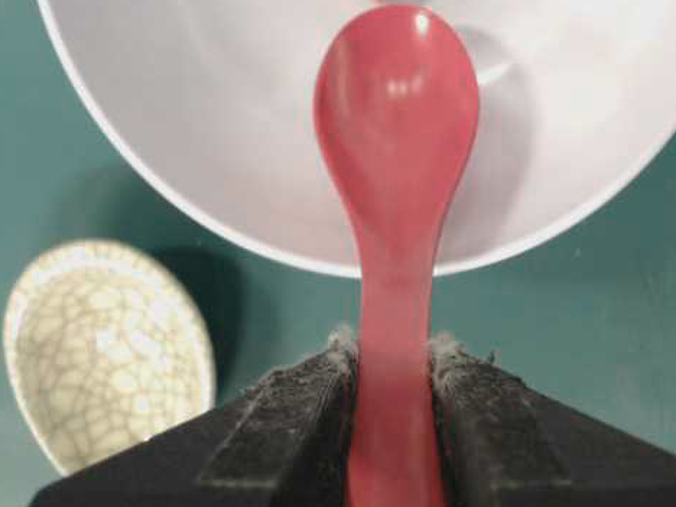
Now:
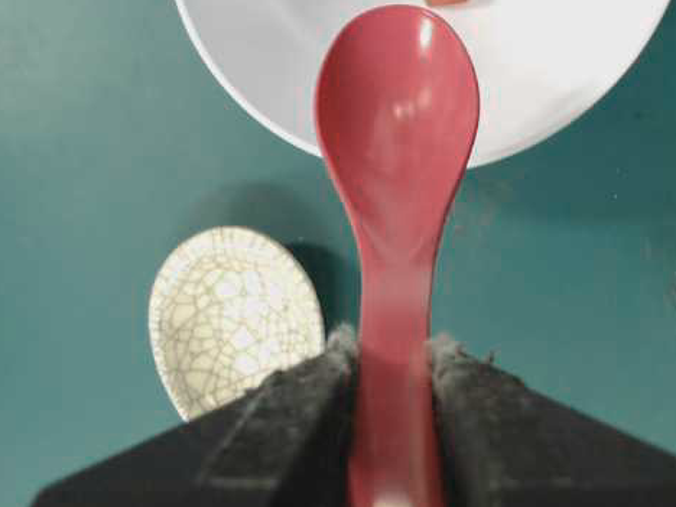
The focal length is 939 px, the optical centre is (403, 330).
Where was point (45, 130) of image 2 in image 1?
out of view
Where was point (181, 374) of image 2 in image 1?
[43, 395]
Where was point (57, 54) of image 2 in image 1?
out of view
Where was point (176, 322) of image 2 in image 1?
[39, 337]
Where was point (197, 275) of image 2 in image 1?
[65, 288]
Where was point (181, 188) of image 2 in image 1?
[53, 161]
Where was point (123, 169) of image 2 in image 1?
out of view
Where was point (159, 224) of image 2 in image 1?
[25, 200]
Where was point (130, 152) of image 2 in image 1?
out of view
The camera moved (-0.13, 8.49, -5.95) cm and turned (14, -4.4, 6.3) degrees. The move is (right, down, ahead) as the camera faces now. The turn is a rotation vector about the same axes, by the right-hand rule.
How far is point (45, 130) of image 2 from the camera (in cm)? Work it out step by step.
In image 1: out of view, so can't triangulate
Estimated depth ≈ 36.6 cm
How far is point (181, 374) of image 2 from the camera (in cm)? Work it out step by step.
In image 1: (43, 395)
Lens distortion: small
Without the rotation = (43, 395) rotated by (-14, 4.4, -6.3) degrees = (129, 666)
Shift in y = 666 - 374 = 292 px
Pixels from centre = 666 - 330 = 336 px
Depth = (focal length × move down - pixels from centre × move ahead) / shift = (939 × 8.49 - 336 × (-5.95)) / 292 = (7972.11 - (-1999.2)) / 292 = 9971.31 / 292 = 34.1 cm
